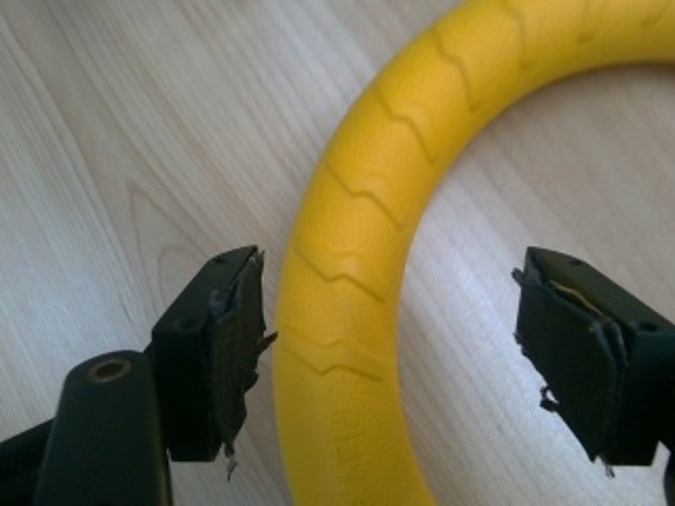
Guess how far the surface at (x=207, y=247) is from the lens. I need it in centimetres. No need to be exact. Depth: 18 centimetres.
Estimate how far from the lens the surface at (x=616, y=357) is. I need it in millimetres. Close to 68 millimetres.
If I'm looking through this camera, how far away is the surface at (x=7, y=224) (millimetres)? Maybe 189 millimetres.
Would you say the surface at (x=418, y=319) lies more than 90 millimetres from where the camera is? Yes.
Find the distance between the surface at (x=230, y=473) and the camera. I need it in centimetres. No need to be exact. Somewhere near 17 centimetres.
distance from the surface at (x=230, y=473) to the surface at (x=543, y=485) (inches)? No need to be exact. Straight line: 4 inches.
